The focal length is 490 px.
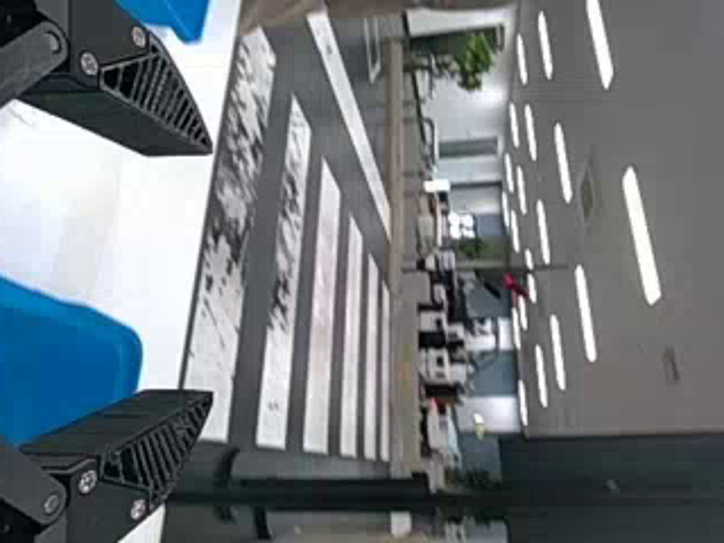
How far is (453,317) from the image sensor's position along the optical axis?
7.421m

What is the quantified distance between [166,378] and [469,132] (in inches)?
286.78

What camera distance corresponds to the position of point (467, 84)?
23.062 feet

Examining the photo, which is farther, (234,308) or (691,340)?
(691,340)

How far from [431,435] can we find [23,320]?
760.7 centimetres

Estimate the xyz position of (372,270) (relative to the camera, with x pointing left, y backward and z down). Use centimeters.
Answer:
(-12.0, -554.3, -1.3)

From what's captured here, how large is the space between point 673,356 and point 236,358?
320.0 centimetres

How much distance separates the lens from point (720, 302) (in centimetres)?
299.8

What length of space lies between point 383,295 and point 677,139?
11.666ft

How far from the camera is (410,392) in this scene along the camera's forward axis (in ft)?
20.964

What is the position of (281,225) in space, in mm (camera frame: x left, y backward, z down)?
(481, -2990, -280)

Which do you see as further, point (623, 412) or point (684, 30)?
point (623, 412)

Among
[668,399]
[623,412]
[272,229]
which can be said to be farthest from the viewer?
[623,412]

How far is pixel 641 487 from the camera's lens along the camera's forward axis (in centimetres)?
136.8

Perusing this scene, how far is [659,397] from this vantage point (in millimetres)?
3811

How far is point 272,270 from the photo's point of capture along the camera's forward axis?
9.303ft

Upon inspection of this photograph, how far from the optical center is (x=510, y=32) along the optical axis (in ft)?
22.630

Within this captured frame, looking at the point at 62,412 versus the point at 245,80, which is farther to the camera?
the point at 245,80

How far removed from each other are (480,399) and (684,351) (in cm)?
416.2

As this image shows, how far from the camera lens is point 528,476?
1.455m

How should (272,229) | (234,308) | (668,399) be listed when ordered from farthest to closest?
(668,399) → (272,229) → (234,308)

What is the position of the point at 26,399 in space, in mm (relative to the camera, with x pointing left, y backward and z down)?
(252, -377, 96)

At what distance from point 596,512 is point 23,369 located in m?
1.465
